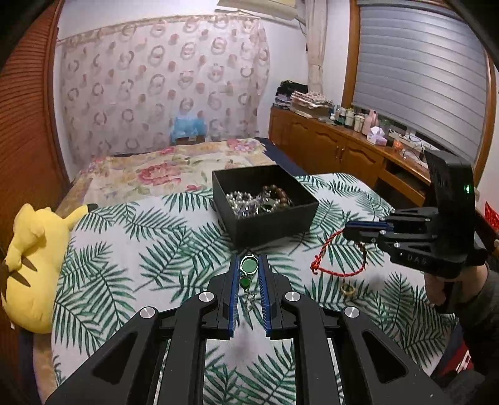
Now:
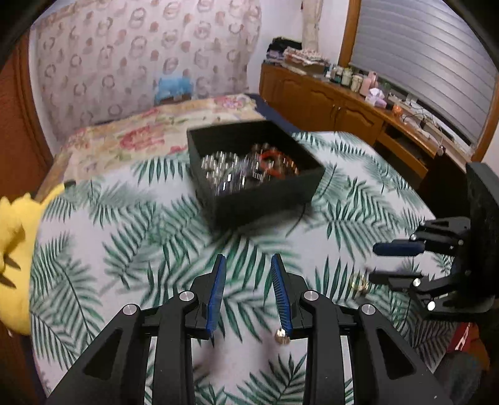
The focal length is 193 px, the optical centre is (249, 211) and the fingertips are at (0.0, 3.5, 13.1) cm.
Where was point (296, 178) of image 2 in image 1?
[295, 210]
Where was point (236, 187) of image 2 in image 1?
[252, 214]
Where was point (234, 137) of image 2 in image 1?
[248, 180]
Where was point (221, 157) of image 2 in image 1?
[238, 195]
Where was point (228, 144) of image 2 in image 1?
[243, 185]
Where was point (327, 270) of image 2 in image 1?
[321, 281]
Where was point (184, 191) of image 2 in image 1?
[209, 219]
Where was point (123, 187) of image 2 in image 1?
[157, 212]
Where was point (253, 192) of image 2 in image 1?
[264, 219]
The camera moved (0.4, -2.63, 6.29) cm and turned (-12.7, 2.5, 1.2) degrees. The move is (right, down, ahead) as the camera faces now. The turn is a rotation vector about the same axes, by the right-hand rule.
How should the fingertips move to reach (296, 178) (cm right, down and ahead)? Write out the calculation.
Match in image 1: (295, 210)
Lens distortion: small
Without the rotation = (295, 210) rotated by (12.7, -2.5, -1.2) degrees = (287, 166)
Shift in y = 166 - 178 = -12 px
Pixels from centre = 166 - 211 = -45 px
Depth = (focal length × move down - pixels from centre × move ahead) / shift = (193 × (-2.63) - (-45) × 6.29) / (-12) = (-507.59 - (-283.05)) / (-12) = -224.54 / (-12) = 18.7 cm
Right of the camera ≈ 4.7 cm
Down from the camera ≈ -3.4 cm
From the fingertips = (right, down, depth) - fingertips = (4.7, -3.4, 18.7) - (0.0, 3.5, 13.1) = (4.7, -6.9, 5.6) cm
Between the fingers? no
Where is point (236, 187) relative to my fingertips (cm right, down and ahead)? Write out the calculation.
Match in image 1: (252, 214)
Lens distortion: small
Without the rotation = (252, 214) rotated by (12.7, -2.5, -1.2) degrees = (243, 171)
Shift in y = 171 - 187 = -16 px
Pixels from centre = 171 - 211 = -40 px
Depth = (focal length × move down - pixels from centre × move ahead) / shift = (193 × (-2.63) - (-40) × 6.29) / (-16) = (-507.59 - (-251.6)) / (-16) = -255.99 / (-16) = 16.0 cm
Right of the camera = (x - centre x) × depth / focal length = (236 - 249) × 16.0 / 193 = -1.1 cm
Down from the camera = (y - centre y) × depth / focal length = (187 - 211) × 16.0 / 193 = -2.0 cm
From the fingertips = (right, down, depth) - fingertips = (-1.1, -2.0, 16.0) - (0.0, 3.5, 13.1) = (-1.1, -5.5, 2.9) cm
Between the fingers? no
